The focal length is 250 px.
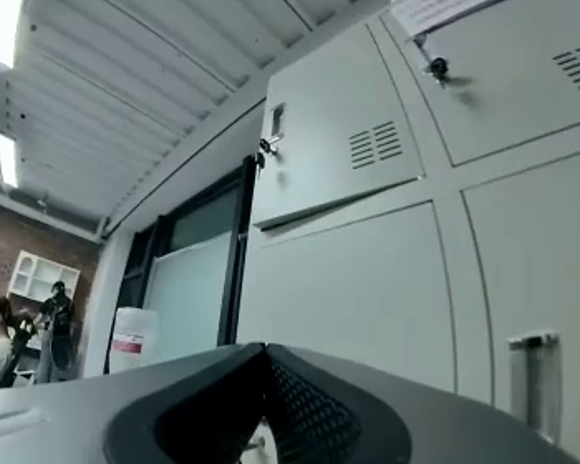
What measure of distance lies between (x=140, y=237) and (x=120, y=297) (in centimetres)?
92.0

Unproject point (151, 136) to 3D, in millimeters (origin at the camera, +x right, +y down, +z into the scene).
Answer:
(-1320, -924, 2118)

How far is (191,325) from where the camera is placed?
1.803 meters

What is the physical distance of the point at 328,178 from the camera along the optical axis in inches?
13.62

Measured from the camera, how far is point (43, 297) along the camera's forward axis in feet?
8.732

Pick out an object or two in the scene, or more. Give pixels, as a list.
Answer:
- locker fronts [570, 259]

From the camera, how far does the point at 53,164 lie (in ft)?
7.614

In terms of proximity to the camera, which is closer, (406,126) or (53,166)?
(406,126)

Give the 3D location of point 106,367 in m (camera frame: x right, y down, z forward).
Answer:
(-2.395, 1.807, 2.589)

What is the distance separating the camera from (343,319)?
0.267 meters

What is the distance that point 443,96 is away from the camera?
27.2 cm

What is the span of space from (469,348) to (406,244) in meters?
0.117

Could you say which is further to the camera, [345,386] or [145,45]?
[145,45]

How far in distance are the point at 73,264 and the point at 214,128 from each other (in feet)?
11.132

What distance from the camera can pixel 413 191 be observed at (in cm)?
26.5

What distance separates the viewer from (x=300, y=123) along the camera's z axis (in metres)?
0.435

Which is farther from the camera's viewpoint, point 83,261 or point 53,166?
point 83,261

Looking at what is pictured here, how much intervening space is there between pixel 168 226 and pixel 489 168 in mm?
3179
